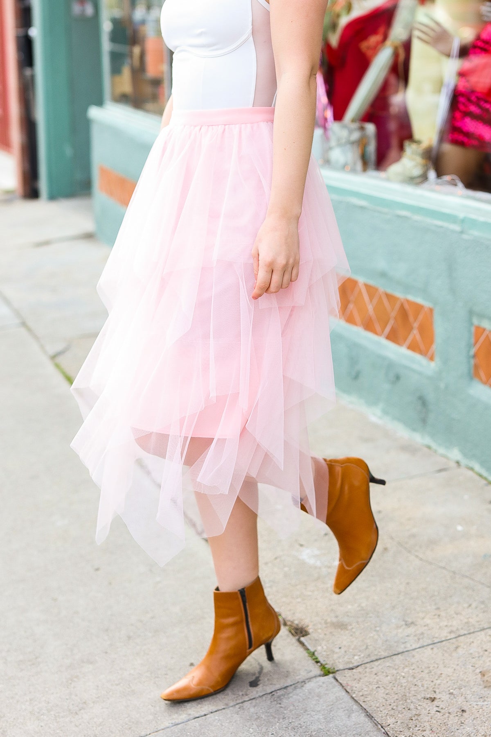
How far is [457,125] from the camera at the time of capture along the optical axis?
3.79 m

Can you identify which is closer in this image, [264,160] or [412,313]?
[264,160]

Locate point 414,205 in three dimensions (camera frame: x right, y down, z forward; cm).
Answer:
(67, -64, 338)

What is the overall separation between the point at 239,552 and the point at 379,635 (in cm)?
55

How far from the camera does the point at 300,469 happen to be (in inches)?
78.1

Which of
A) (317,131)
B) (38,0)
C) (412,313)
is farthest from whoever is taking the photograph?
(38,0)

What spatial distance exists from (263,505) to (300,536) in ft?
2.62

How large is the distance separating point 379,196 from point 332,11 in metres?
1.30

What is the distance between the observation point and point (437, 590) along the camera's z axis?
2510 mm

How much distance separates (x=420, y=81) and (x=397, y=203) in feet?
2.80

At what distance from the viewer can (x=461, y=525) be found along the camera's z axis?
2854 mm

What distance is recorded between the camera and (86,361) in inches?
83.0

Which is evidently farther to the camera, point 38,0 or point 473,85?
point 38,0

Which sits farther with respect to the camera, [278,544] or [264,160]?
[278,544]

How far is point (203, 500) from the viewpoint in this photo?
6.53 ft

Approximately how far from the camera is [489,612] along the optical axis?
7.86 feet

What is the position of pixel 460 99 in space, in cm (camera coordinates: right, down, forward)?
(94, -118, 376)

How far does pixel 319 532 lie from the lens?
9.45 feet

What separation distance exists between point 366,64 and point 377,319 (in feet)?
4.79

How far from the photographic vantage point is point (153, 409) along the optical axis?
6.14 feet

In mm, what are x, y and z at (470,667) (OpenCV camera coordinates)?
(569, 755, 2166)

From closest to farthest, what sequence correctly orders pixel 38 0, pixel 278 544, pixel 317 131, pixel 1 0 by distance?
pixel 278 544
pixel 317 131
pixel 38 0
pixel 1 0

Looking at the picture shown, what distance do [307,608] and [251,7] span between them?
160 cm
